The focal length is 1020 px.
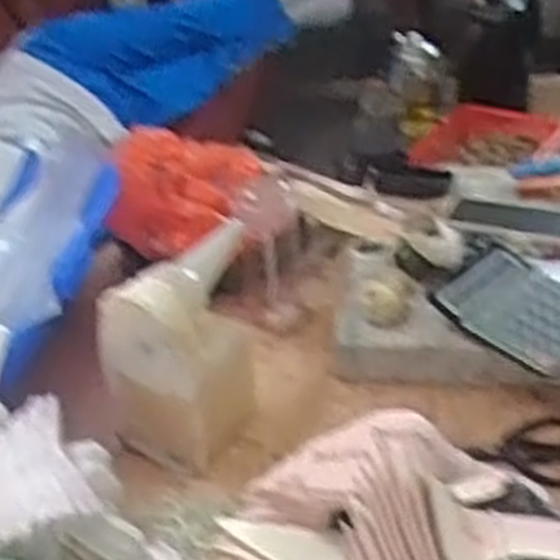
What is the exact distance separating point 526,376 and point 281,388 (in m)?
0.271

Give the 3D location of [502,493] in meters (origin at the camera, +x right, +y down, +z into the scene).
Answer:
(0.166, 0.159, 0.760)

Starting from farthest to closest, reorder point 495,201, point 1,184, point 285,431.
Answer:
1. point 495,201
2. point 285,431
3. point 1,184

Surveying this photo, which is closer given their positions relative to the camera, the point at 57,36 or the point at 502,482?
the point at 502,482

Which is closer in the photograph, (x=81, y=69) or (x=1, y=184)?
(x=1, y=184)

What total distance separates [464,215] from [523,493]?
0.532 meters

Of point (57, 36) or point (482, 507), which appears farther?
point (57, 36)

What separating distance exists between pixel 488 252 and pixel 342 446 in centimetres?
42.2

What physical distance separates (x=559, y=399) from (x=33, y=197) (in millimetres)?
577

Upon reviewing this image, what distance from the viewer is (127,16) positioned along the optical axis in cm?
237.3

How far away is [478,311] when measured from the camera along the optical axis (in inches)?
42.73

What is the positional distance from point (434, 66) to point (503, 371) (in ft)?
3.647

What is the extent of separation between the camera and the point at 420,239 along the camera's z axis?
1.198 meters

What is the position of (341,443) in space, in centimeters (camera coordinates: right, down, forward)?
(5.0, 13.3, 82.9)

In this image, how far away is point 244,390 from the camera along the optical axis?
106.6 cm

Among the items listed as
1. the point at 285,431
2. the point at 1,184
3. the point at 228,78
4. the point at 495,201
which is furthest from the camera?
the point at 228,78

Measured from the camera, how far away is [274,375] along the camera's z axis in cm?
117.2

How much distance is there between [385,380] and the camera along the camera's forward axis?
1121 millimetres

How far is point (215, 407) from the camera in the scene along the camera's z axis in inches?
40.58

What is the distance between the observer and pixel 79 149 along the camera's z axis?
1069 mm

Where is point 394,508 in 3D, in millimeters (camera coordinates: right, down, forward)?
(79, 157, 701)

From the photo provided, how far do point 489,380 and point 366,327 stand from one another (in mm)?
144

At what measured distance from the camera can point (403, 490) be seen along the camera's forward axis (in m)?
0.694
